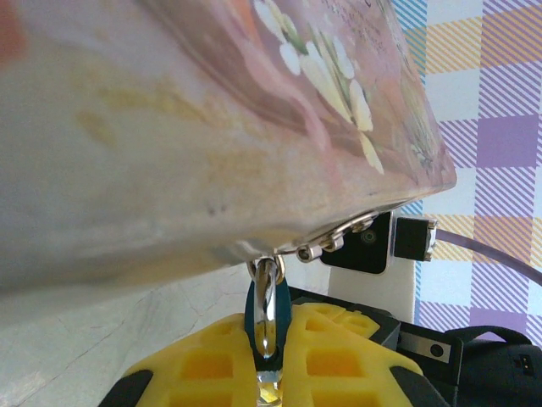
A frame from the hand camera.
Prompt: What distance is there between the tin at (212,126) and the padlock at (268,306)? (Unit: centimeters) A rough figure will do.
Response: 5 cm

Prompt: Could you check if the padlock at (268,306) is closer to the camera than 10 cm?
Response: Yep

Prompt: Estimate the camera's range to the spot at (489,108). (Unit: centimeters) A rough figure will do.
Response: 58 cm

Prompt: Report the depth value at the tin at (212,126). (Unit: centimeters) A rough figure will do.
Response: 5 cm

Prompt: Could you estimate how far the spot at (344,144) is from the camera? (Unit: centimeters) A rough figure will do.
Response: 9 cm

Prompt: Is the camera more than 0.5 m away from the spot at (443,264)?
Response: Yep

